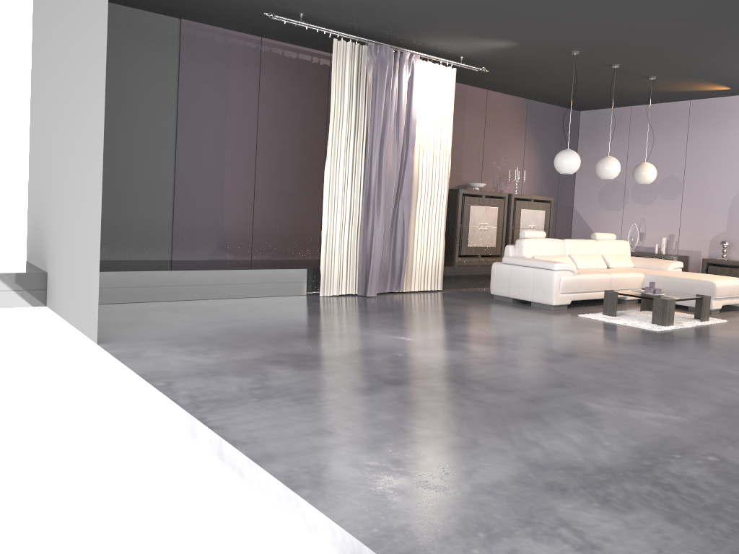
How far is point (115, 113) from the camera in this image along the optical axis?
6.78m

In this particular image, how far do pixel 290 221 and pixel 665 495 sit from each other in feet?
20.5

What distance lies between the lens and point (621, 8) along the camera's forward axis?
594cm

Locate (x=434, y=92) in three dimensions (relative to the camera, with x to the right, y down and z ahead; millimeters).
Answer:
(810, -1896, 7931)

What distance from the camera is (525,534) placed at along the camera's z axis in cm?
204

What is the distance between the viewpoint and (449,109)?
8115 millimetres

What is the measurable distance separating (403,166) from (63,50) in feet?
12.6

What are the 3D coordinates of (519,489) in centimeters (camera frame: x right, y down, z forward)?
(56, 91, 237)

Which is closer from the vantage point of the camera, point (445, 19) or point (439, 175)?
point (445, 19)

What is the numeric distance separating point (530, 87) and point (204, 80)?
5032 mm

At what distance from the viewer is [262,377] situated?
12.1 ft

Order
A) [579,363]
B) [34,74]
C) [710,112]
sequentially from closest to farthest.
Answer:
[579,363]
[34,74]
[710,112]

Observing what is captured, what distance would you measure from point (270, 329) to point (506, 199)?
587cm

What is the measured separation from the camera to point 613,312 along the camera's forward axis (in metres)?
6.77

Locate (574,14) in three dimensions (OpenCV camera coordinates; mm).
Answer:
(1987, -2240, 6206)

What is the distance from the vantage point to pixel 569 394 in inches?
146

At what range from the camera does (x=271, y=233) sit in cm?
800

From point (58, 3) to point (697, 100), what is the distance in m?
9.01

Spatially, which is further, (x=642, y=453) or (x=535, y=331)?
(x=535, y=331)

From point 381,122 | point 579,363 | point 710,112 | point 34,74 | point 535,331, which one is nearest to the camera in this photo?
point 579,363

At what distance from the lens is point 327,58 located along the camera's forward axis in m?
8.29

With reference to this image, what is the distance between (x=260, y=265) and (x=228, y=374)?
11.7 feet

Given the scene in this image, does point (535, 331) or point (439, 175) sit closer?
point (535, 331)
